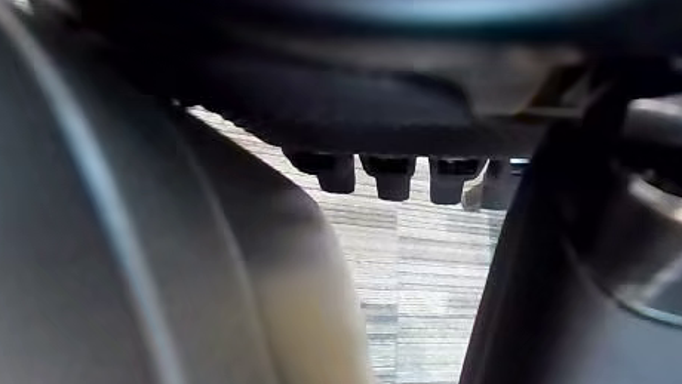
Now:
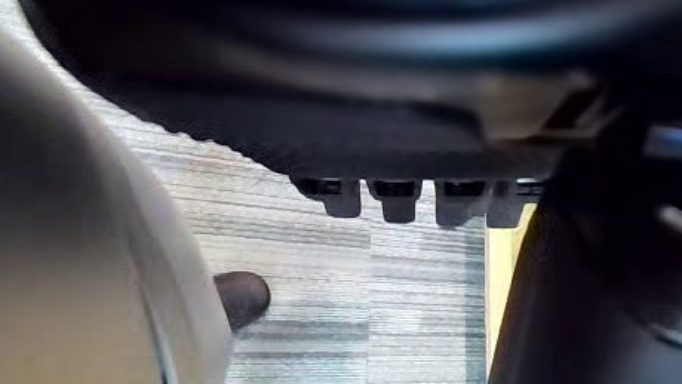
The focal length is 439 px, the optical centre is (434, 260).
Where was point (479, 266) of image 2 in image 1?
hidden
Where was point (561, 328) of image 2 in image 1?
on the gripper
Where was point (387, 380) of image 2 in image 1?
[417, 362]
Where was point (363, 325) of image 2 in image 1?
[393, 307]
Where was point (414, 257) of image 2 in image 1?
[441, 239]
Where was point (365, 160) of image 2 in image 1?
on the gripper
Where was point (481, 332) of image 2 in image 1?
hidden
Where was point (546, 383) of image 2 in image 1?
on the gripper
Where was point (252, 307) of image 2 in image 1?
hidden
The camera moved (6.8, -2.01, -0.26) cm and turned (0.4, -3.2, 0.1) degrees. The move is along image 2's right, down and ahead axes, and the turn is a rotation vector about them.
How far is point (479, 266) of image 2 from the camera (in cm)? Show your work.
In image 1: hidden, so can't triangulate
Estimated depth ≈ 62.0 cm
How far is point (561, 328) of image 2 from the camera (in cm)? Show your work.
In image 1: it moves with the camera, so can't triangulate
Estimated depth ≈ 4.8 cm
